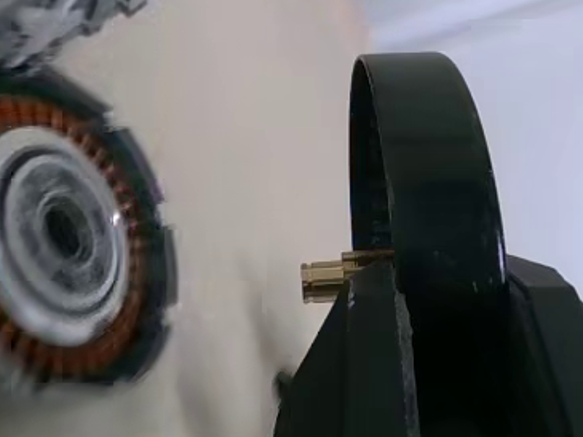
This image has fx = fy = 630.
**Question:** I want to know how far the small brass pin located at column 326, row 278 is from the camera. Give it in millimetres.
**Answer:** 110 mm from the camera.

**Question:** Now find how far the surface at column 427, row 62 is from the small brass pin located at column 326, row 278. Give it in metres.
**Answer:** 0.041 m or so.

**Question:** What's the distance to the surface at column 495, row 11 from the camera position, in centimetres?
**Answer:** Maybe 99.9 cm.

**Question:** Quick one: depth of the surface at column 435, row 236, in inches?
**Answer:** It's roughly 3.3 in from the lens.

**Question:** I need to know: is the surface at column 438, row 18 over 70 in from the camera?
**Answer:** no

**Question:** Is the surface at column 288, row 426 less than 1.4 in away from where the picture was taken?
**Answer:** no

